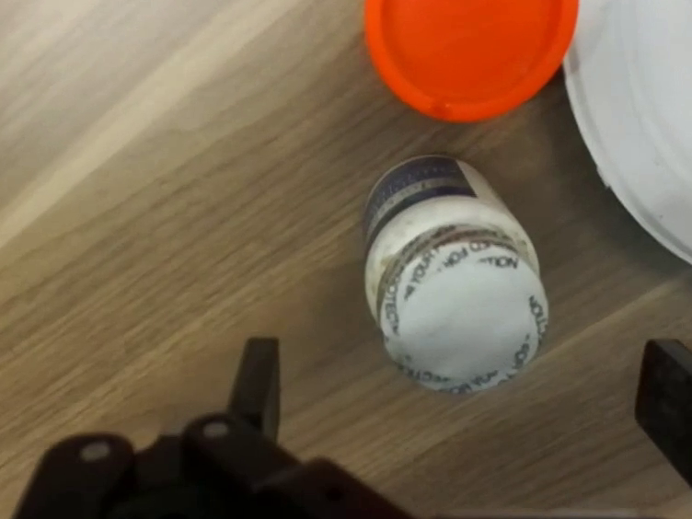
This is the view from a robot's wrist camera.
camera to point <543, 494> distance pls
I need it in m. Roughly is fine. The depth is 0.28 m.
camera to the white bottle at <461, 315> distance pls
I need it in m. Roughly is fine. The depth is 0.16 m.
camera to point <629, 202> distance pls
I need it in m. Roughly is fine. The depth is 0.21 m.
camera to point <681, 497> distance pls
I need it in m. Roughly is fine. The depth is 0.28 m.
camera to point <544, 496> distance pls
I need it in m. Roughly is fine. The depth is 0.28 m.
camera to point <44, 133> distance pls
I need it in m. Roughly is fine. The depth is 0.23 m.
